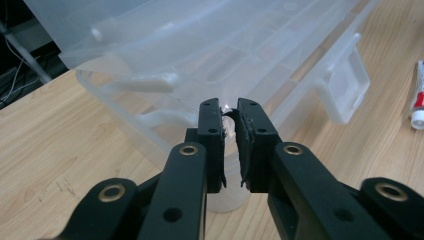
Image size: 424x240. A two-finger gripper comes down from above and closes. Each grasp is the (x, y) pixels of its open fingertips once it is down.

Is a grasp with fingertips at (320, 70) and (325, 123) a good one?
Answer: No

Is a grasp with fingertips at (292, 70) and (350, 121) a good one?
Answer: Yes

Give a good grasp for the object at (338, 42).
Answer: [[306, 56], [376, 99]]

